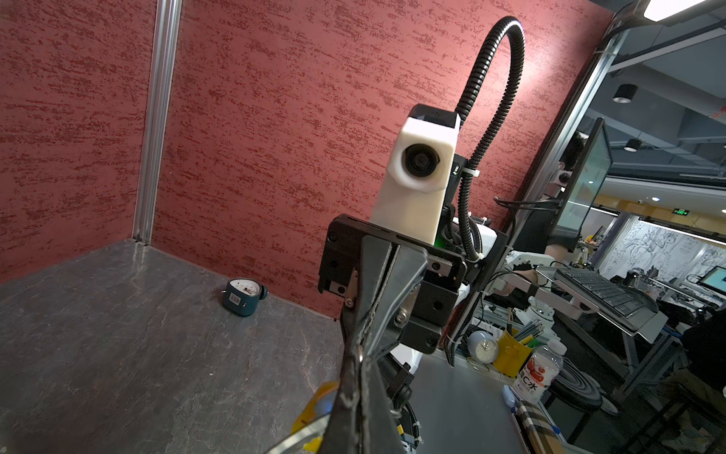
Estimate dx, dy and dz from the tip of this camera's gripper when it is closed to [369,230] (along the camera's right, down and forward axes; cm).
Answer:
(0.8, -4.8, 8.6)

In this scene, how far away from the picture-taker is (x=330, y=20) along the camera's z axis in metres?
0.633

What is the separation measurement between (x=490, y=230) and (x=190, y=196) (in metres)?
0.818

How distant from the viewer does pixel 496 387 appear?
2.492 ft

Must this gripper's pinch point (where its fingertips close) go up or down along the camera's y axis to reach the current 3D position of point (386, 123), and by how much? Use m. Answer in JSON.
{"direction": "up", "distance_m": 0.307}

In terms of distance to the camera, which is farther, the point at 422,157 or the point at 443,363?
the point at 443,363

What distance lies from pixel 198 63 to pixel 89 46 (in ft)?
0.689

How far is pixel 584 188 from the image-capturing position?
60.6cm

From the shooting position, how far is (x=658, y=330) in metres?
0.500

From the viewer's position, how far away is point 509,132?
0.673 meters

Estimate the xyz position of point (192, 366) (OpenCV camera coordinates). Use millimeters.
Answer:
(-323, 252, 490)

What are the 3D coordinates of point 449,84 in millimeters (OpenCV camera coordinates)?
(227, -338, 652)

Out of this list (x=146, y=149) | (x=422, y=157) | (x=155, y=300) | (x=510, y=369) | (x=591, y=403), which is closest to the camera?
(x=422, y=157)

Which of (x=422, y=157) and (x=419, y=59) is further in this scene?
(x=419, y=59)

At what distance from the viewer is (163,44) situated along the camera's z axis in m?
0.649

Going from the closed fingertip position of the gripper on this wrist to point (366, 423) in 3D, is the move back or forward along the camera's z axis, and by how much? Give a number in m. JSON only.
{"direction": "back", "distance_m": 0.028}

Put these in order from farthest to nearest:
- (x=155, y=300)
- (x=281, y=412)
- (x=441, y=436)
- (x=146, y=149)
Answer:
(x=146, y=149), (x=155, y=300), (x=441, y=436), (x=281, y=412)

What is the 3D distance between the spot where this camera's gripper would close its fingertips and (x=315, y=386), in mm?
536

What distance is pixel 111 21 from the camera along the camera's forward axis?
1.764ft

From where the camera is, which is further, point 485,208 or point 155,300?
point 485,208

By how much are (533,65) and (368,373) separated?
807 millimetres

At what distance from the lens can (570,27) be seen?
0.604 m

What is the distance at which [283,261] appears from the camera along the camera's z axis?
2.650 feet

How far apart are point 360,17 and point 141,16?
511 millimetres

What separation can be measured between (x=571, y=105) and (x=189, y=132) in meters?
1.007

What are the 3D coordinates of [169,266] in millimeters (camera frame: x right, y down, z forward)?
(-528, 105, 706)

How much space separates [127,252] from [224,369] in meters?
0.450
